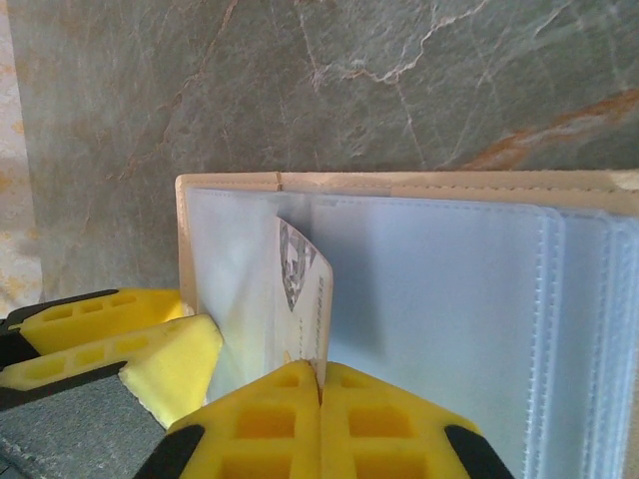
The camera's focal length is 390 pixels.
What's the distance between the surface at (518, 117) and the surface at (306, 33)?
66 mm
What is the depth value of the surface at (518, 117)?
74 mm
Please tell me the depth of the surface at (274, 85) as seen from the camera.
123 mm
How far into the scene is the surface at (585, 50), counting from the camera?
65 mm
